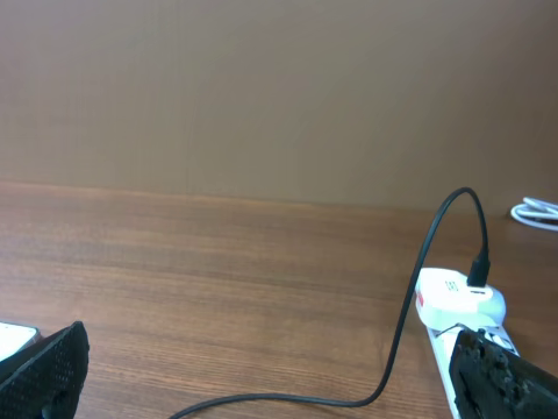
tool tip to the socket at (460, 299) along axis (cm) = 19.5
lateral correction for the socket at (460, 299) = right
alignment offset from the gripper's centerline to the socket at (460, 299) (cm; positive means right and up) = 16.5, -13.7
